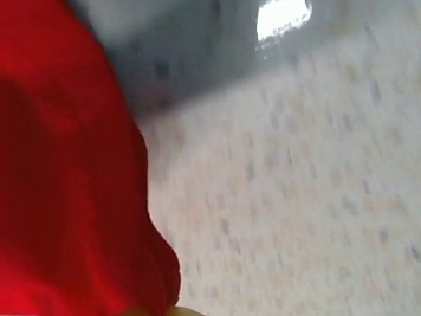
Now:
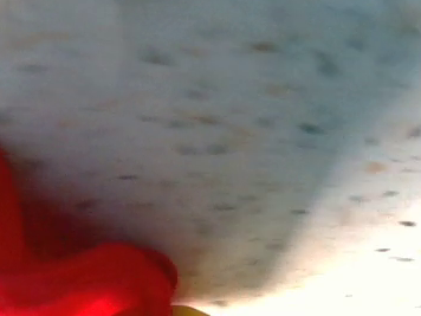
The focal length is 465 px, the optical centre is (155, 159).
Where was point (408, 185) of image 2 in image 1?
[378, 165]
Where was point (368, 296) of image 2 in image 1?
[321, 230]
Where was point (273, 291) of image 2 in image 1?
[266, 221]
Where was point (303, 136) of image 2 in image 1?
[342, 127]
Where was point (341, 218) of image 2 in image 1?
[334, 178]
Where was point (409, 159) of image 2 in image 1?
[386, 151]
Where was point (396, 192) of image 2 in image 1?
[371, 168]
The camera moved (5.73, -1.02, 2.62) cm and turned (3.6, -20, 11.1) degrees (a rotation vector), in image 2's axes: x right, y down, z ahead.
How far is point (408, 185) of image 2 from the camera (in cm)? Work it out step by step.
In image 1: (378, 165)
Lens distortion: small
With the camera's turn undone = (378, 165) rotated by (-3.6, 20, -11.1) degrees = (628, 126)
Disparity in x = 628 - 408 = 220 px
Pixels from centre = 628 - 155 = 473 px
Depth = (focal length * move right - pixels from centre * move ahead) / disparity = (465 * 5.73 - 473 * 2.62) / 220 = (2664.45 - 1239.26) / 220 = 1425.19 / 220 = 6.5 cm
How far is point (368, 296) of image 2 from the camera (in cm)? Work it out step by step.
In image 1: (321, 230)
Lens distortion: small
With the camera's turn undone = (321, 230) rotated by (-3.6, 20, -11.1) degrees = (561, 220)
Disparity in x = 561 - 368 = 193 px
Pixels from centre = 561 - 155 = 406 px
Depth = (focal length * move right - pixels from centre * move ahead) / disparity = (465 * 5.73 - 406 * 2.62) / 193 = (2664.45 - 1063.72) / 193 = 1600.73 / 193 = 8.3 cm
